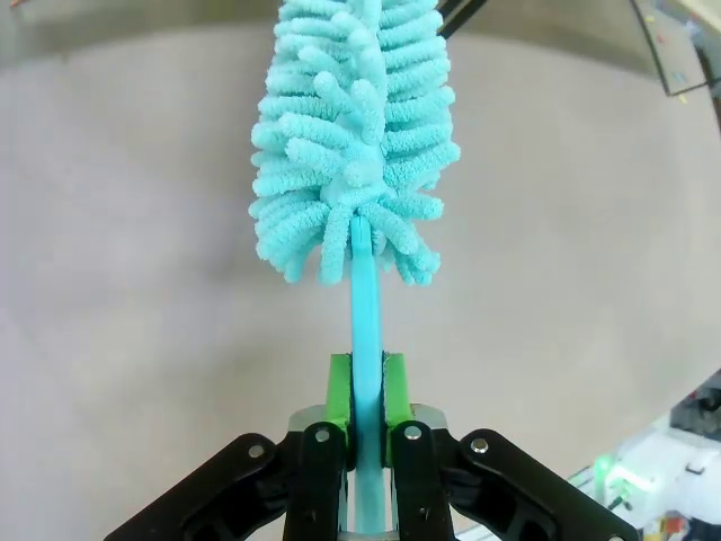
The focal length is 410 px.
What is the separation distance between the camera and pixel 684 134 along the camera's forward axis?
422 millimetres

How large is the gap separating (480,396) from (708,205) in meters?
0.478

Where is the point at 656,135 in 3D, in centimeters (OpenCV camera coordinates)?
(36.8, -17.7, 39.6)

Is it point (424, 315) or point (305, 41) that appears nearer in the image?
point (305, 41)

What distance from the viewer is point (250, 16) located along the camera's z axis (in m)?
0.253

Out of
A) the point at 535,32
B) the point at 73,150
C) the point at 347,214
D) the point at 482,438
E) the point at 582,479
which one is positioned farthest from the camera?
the point at 582,479

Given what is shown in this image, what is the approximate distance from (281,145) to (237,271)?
152 millimetres

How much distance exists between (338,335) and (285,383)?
0.159 ft

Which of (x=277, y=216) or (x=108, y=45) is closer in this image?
(x=277, y=216)

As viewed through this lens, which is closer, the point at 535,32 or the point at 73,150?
the point at 73,150

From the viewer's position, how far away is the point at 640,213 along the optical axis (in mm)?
377

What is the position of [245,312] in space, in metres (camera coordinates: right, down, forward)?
(-0.075, 0.023, 0.256)

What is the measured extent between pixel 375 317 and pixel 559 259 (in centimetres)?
27.0

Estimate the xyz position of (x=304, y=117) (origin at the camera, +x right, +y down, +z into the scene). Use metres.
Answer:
(-0.016, -0.046, 0.111)

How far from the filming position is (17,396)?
20.3cm

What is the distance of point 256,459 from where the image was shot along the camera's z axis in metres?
0.095

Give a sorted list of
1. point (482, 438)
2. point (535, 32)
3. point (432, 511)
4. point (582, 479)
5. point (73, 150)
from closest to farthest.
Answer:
point (432, 511)
point (482, 438)
point (73, 150)
point (535, 32)
point (582, 479)

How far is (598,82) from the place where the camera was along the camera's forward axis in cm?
36.2

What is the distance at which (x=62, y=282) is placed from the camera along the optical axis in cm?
21.7

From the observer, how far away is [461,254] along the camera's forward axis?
0.303 metres

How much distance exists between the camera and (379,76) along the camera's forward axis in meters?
0.116

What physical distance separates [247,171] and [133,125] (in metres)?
0.087

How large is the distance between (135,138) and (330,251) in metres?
0.197
